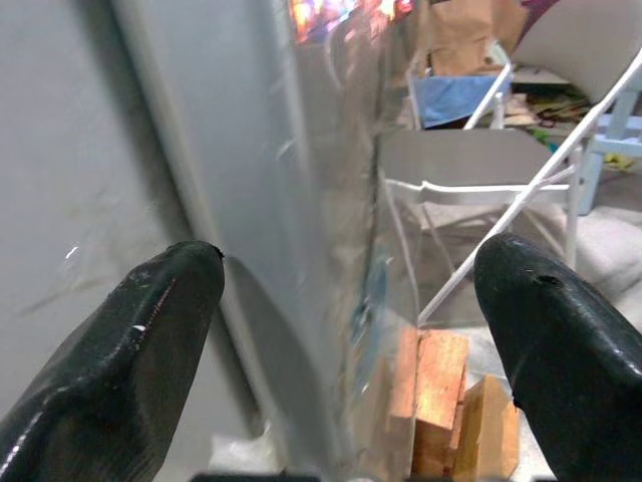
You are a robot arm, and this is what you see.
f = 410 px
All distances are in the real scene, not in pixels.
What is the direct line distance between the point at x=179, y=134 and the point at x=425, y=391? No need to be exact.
~70 cm
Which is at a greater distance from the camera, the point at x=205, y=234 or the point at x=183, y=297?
the point at x=205, y=234
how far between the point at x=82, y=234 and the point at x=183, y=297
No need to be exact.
~4 cm
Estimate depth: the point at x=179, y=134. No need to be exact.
~9 cm
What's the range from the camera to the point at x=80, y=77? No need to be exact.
~8 cm
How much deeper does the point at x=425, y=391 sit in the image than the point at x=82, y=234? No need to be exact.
~60 cm
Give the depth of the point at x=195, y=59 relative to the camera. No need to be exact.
~9 cm
